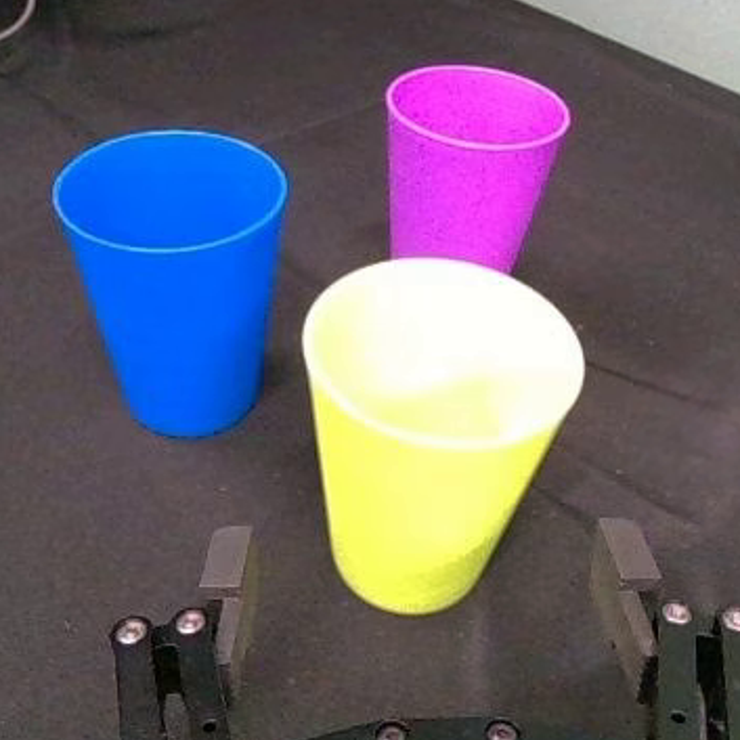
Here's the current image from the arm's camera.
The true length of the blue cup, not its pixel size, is 9.6 cm.
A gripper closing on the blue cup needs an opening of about 5.4 cm.
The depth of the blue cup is 21.5 cm.
